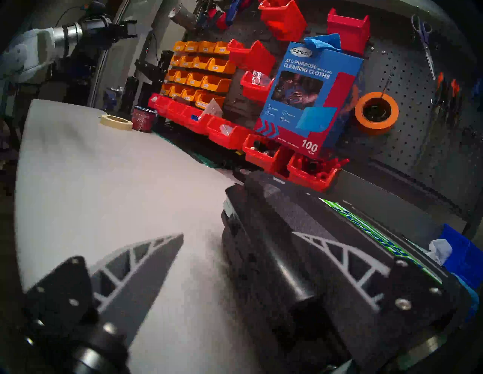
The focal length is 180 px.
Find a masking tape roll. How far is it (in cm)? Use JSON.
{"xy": [111, 121], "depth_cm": 57.8}
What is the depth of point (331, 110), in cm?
37.0
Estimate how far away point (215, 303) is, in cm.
16.3
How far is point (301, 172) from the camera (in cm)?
42.2
